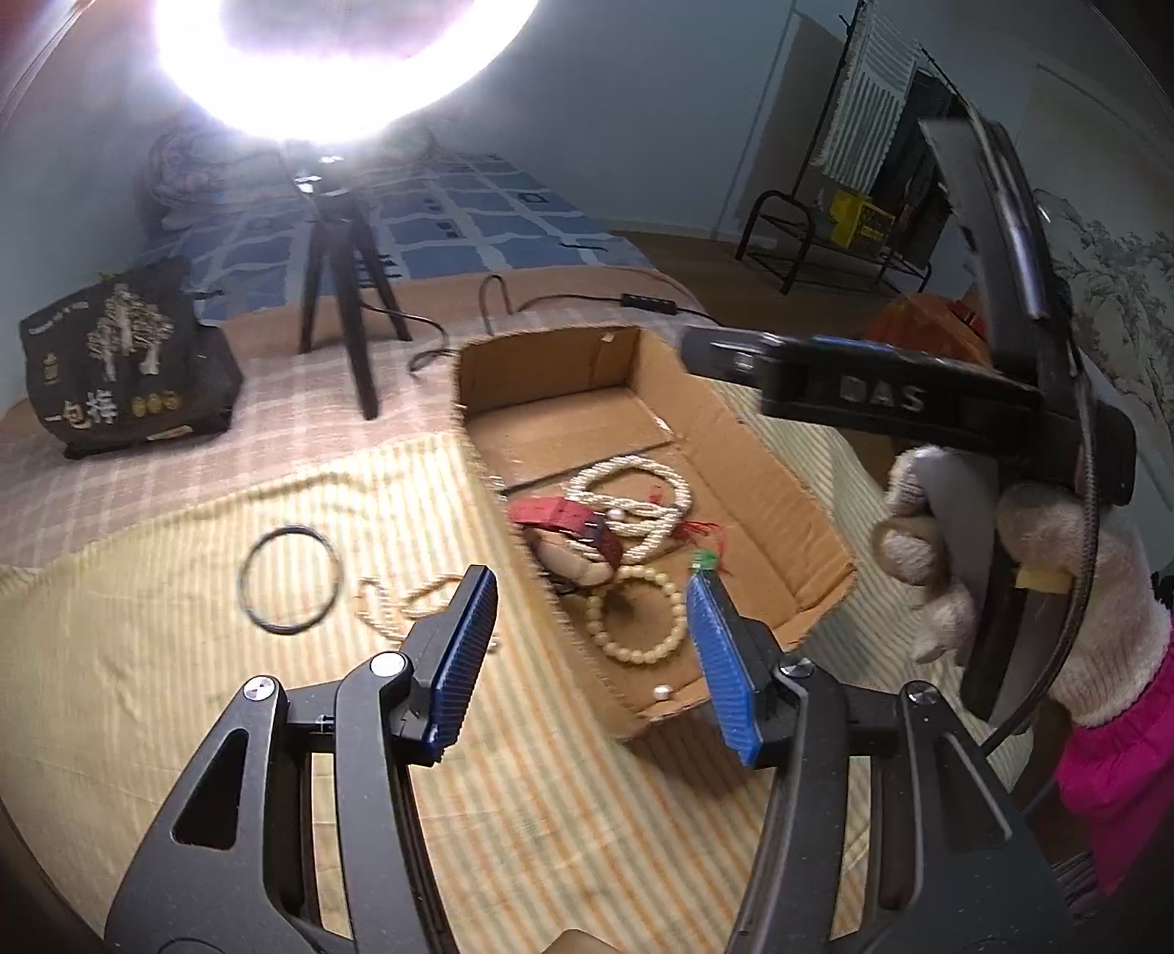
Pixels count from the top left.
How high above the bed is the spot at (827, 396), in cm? approx. 18.9 centimetres
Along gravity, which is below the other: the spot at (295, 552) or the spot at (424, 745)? the spot at (295, 552)
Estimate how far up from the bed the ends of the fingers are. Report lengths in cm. approx. 12.3 centimetres
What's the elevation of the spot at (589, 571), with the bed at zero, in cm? approx. 1.9 centimetres
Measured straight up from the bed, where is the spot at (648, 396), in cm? approx. 2.0 centimetres
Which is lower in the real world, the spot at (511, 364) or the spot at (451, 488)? the spot at (451, 488)
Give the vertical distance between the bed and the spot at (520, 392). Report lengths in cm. approx. 1.9 centimetres
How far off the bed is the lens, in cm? approx. 23.9 centimetres
